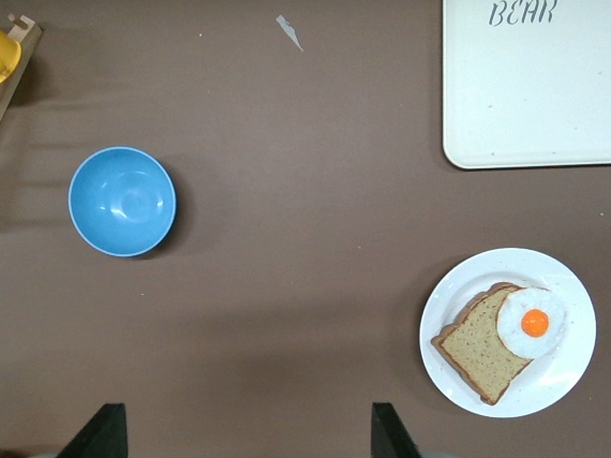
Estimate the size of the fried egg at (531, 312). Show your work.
Physical span ≈ 9.0 cm
Endpoints: (524, 358), (536, 288)
Span in pixels = √((536 − 524)² + (358 − 288)²) = 71 px
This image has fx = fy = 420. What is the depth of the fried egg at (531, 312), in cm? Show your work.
Depth = focal length × physical span ÷ span in pixels = 420 × 9.0 ÷ 71 = 53.2 cm
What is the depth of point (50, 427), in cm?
59.0
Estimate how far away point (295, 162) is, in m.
0.545
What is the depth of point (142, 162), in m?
0.522
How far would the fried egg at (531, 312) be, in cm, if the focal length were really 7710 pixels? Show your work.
Depth = focal length × physical span ÷ span in pixels = 7710 × 9.0 ÷ 71 = 977.3 cm
